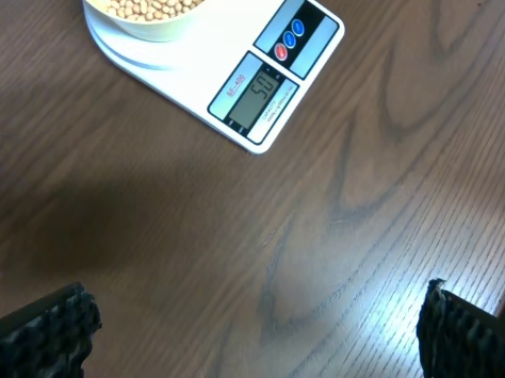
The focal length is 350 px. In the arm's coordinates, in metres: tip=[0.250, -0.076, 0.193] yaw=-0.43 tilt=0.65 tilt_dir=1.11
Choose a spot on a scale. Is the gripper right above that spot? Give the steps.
Scale: pixel (234, 72)
Spot straight below the gripper: (253, 273)
Error right in the picture ≈ -0.018 m
Error up in the picture ≈ 0.170 m
Picture right, in the arm's axes = (cos(yaw), sin(yaw)) = (cos(-0.43), sin(-0.43)) = (0.909, -0.417)
Picture up, in the arm's axes = (-sin(yaw), cos(yaw)) = (0.417, 0.909)
Move = error right * picture right + error up * picture up = -0.018 * (0.909, -0.417) + 0.170 * (0.417, 0.909) = (0.055, 0.162) m
Goal = tip + move = (0.250, -0.076) + (0.055, 0.162) = (0.305, 0.086) m
Length of the move = sqrt(0.055^2 + 0.162^2) = 0.171 m
Lined up (within 0.02 m)? 0.171 >= 0.02, so no
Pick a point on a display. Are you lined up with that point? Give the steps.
Display: pixel (261, 89)
Spot straight below the gripper: (253, 273)
Error right in the picture ≈ 0.005 m
Error up in the picture ≈ 0.156 m
Picture right, in the arm's axes = (cos(yaw), sin(yaw)) = (cos(-0.43), sin(-0.43)) = (0.909, -0.417)
Picture up, in the arm's axes = (-sin(yaw), cos(yaw)) = (0.417, 0.909)
Move = error right * picture right + error up * picture up = 0.005 * (0.909, -0.417) + 0.156 * (0.417, 0.909) = (0.070, 0.140) m
Goal = tip + move = (0.250, -0.076) + (0.070, 0.140) = (0.320, 0.064) m
Length of the move = sqrt(0.070^2 + 0.140^2) = 0.157 m
Lined up (within 0.02 m)? 0.157 >= 0.02, so no
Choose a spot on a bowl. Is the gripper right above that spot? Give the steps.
Bowl: pixel (159, 31)
Spot straight below the gripper: (253, 273)
Error right in the picture ≈ -0.074 m
Error up in the picture ≈ 0.181 m
Picture right, in the arm's axes = (cos(yaw), sin(yaw)) = (cos(-0.43), sin(-0.43)) = (0.909, -0.417)
Picture up, in the arm's axes = (-sin(yaw), cos(yaw)) = (0.417, 0.909)
Move = error right * picture right + error up * picture up = -0.074 * (0.909, -0.417) + 0.181 * (0.417, 0.909) = (0.008, 0.195) m
Goal = tip + move = (0.250, -0.076) + (0.008, 0.195) = (0.258, 0.119) m
Length of the move = sqrt(0.008^2 + 0.195^2) = 0.195 m
Lined up (within 0.02 m)? 0.195 >= 0.02, so no
